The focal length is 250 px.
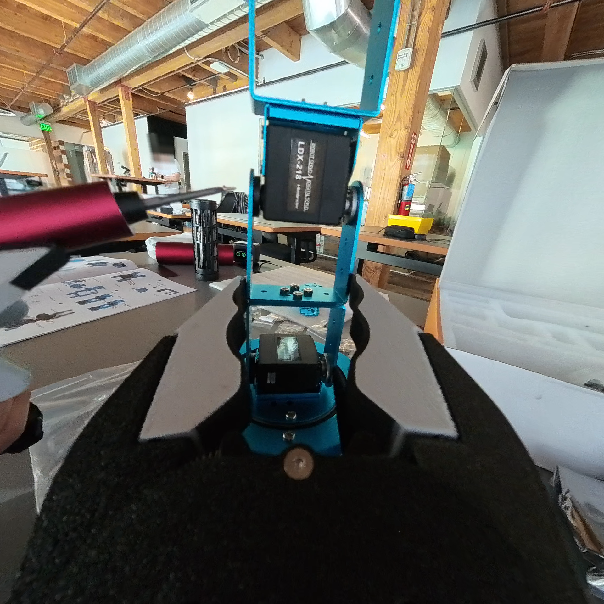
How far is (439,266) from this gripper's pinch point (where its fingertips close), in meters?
1.196

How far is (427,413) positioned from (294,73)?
5.888m

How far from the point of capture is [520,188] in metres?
0.327

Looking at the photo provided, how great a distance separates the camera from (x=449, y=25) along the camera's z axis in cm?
300.8

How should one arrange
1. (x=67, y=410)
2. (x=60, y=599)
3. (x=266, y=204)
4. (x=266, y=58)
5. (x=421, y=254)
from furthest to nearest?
(x=266, y=58), (x=421, y=254), (x=67, y=410), (x=266, y=204), (x=60, y=599)

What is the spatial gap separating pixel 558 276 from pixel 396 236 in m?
0.983

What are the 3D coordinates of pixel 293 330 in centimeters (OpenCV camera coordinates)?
(-1.3, 4.5, 40.6)

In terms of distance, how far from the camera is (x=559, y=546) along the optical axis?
4.4cm

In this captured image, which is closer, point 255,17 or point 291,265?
point 291,265

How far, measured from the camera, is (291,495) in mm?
47

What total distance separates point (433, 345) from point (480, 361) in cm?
17.4

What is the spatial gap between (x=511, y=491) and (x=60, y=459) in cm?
27.6

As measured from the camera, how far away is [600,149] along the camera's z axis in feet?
0.913

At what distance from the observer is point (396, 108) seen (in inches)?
88.42

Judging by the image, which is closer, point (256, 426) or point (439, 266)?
point (256, 426)

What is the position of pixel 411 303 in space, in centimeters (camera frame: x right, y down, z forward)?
(25.0, 0.4, 57.9)

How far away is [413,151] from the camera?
95.19 inches

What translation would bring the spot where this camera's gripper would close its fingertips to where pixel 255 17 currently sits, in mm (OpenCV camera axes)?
(-543, -3341, 2840)

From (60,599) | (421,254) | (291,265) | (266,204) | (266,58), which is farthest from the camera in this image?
(266,58)

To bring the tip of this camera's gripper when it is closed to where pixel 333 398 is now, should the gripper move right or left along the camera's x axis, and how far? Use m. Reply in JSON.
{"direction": "right", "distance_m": 0.022}

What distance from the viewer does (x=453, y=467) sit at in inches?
2.14

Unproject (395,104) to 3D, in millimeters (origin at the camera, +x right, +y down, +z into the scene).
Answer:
(828, -1747, 2243)

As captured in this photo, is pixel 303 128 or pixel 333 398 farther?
pixel 333 398

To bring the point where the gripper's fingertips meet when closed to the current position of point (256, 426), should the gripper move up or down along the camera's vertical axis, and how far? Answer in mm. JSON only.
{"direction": "down", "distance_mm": 87}

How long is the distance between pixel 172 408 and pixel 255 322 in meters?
0.355

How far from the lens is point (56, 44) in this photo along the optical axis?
437.6 cm

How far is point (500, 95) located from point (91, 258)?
0.885 metres
